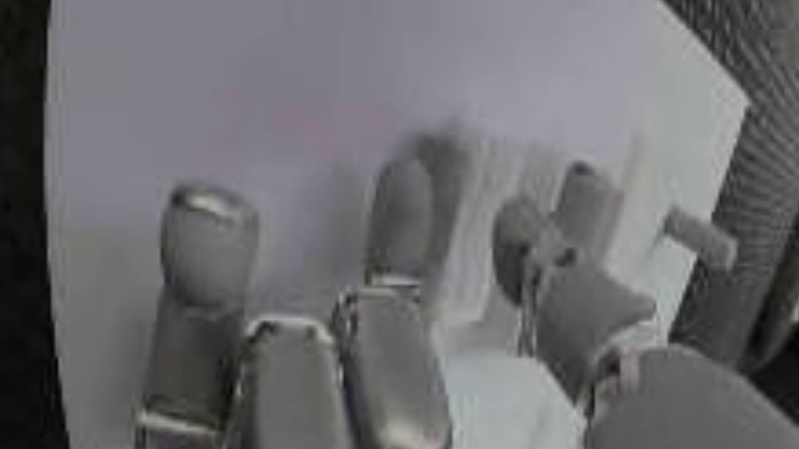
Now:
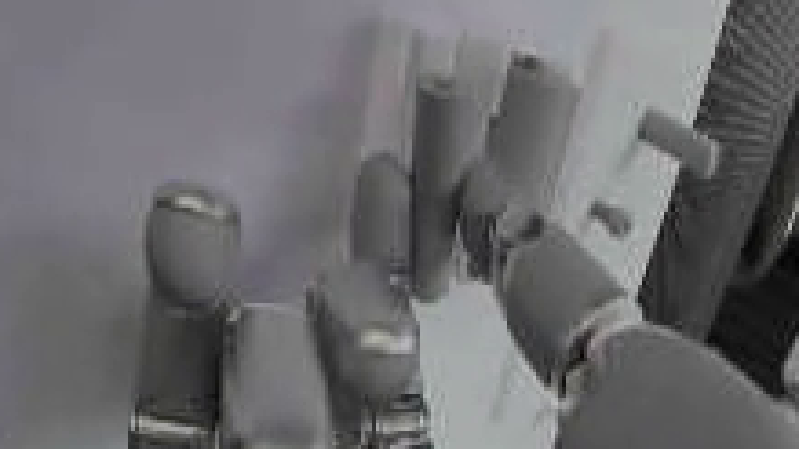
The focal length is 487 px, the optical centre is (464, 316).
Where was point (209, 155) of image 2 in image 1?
[310, 224]
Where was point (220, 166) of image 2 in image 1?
[318, 235]
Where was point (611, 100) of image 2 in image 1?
[640, 200]
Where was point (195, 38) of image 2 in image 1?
[309, 120]
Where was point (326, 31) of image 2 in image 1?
[416, 127]
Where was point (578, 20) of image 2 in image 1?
[618, 127]
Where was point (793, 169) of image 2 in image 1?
out of view
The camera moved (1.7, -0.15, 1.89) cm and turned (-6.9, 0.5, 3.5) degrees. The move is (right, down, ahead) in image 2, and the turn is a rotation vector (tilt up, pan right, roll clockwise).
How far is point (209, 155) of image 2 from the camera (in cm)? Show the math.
Same point in image 1: (310, 224)
Lens distortion: too large to triangulate
Depth ~ 10.6 cm
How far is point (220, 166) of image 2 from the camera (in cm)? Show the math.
Same point in image 1: (318, 235)
Lens distortion: too large to triangulate
Depth ~ 10.9 cm
